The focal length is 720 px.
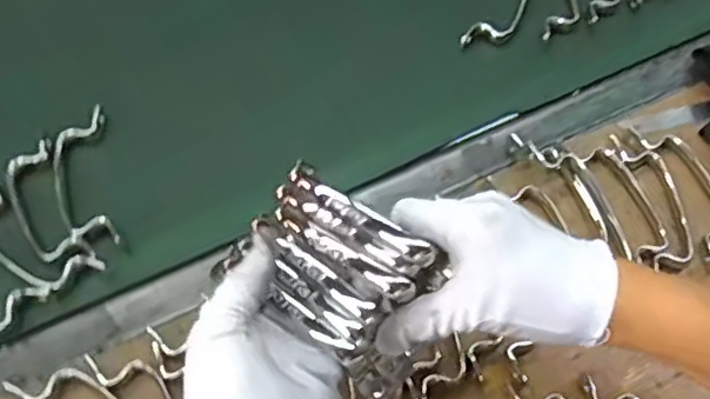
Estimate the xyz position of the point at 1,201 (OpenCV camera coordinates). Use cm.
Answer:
(-25.2, 0.5, 55.1)

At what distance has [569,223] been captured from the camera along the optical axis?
532 mm

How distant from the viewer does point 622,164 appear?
1.775 feet

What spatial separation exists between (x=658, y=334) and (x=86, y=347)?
1.201ft

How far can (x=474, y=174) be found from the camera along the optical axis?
21.65 inches

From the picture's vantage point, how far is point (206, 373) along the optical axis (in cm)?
32.1

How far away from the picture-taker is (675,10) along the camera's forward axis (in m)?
0.653

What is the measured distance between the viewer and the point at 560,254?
343 mm

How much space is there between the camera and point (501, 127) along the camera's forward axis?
0.576 meters

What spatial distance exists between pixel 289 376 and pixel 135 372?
6.71 inches

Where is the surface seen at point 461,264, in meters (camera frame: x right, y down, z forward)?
(0.052, 0.032, 0.344)

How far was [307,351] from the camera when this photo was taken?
36.4cm

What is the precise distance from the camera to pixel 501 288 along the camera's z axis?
13.39 inches

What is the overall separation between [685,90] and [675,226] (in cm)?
13.5

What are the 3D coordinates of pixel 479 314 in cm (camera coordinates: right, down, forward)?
(6.1, 5.7, 34.3)

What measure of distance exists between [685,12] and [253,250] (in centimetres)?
49.8
